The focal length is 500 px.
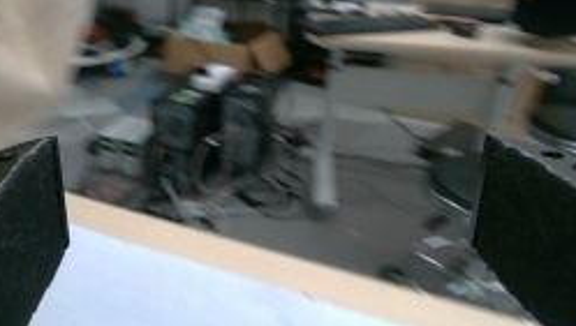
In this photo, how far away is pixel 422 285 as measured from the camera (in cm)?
158.7

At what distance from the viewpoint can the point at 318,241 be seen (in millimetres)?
1726

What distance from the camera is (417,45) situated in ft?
4.739

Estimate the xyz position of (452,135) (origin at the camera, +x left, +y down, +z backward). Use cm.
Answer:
(-76.0, -13.5, -250.0)

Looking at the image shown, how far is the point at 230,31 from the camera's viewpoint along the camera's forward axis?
292.9 cm

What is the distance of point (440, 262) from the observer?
1.690 metres

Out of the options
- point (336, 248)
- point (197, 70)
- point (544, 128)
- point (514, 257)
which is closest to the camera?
point (514, 257)

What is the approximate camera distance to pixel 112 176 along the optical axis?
6.311 ft

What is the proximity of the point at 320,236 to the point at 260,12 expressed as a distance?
184.0 centimetres

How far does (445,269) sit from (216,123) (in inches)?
36.07

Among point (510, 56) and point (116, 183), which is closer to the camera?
point (510, 56)

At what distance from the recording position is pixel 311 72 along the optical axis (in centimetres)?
307.7

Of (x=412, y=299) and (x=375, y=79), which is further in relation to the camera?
(x=375, y=79)

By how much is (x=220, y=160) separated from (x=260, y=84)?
334mm

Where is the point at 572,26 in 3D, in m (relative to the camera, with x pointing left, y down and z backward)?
(-0.736, -0.361, -1.417)

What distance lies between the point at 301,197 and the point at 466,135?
3.285ft

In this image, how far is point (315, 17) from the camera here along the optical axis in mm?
1579

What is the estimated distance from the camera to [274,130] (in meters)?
2.128

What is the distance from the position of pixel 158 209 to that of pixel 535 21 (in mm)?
1295

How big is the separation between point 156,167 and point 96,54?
140.3 cm

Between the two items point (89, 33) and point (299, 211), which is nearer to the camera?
point (299, 211)

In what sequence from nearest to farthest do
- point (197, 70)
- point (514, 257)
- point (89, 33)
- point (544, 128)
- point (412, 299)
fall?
point (514, 257) < point (412, 299) < point (544, 128) < point (197, 70) < point (89, 33)

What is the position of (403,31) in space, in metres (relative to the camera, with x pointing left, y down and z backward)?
(-0.341, -0.399, -1.563)
